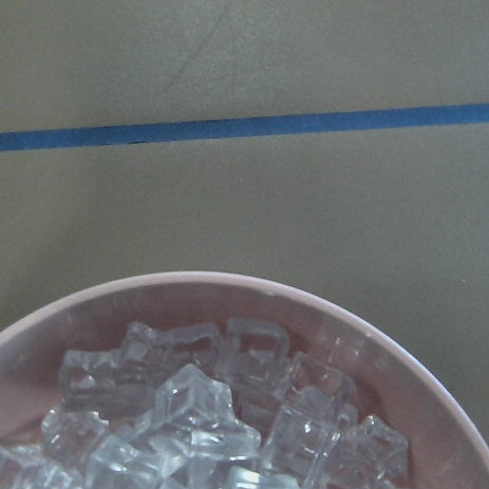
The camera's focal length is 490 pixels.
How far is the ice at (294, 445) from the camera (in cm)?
18.0
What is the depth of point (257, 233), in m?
0.250
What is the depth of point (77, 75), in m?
0.261
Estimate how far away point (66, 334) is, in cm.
17.2
